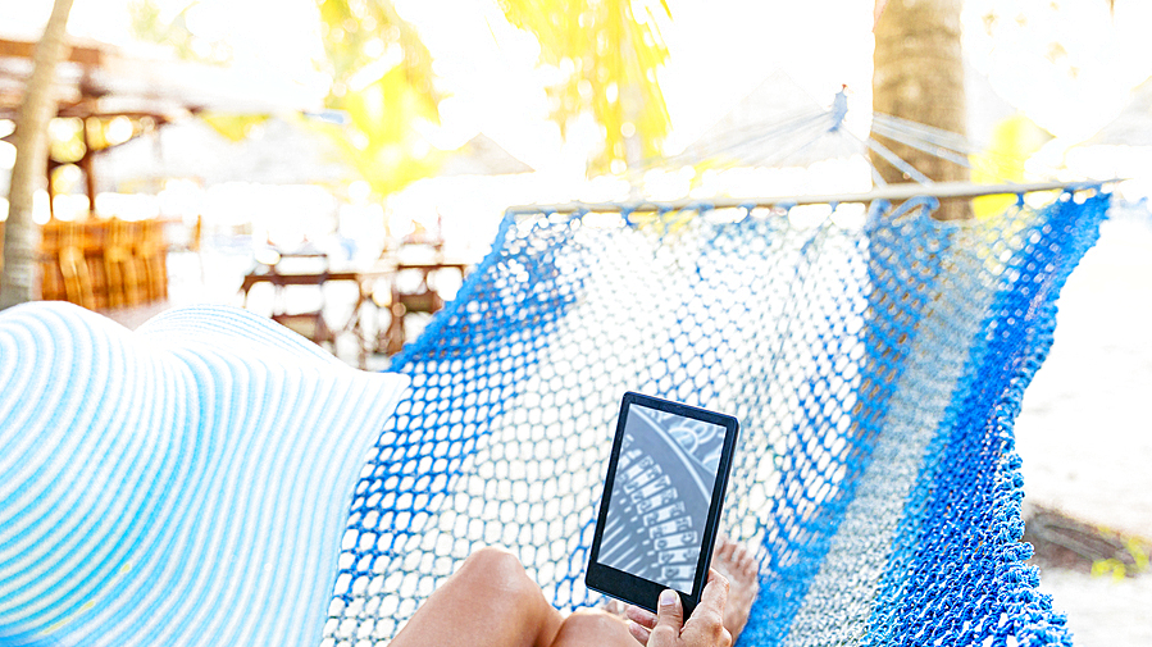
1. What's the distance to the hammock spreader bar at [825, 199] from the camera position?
Around 2.35 m.
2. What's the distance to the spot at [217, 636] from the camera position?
Around 1.46 m.
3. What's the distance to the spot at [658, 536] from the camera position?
Around 1.84 m.
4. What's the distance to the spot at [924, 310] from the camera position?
Around 2.24 m.
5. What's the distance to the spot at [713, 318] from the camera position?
Around 2.40 m.
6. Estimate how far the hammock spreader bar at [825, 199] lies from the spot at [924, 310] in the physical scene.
I'd say 0.27 m.
